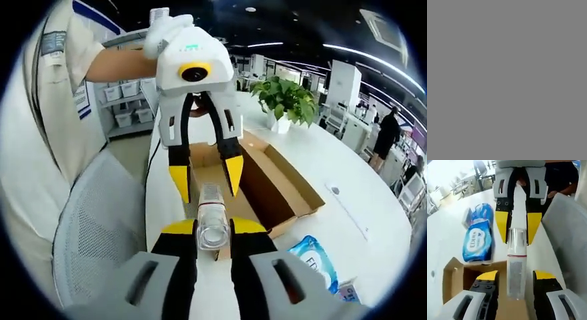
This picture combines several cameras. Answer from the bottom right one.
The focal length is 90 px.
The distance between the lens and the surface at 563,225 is 26.0 cm.
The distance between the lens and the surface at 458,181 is 227.0 cm.
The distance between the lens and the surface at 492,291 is 6.8 cm.
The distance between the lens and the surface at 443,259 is 35.3 cm.
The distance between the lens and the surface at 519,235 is 12.1 cm.
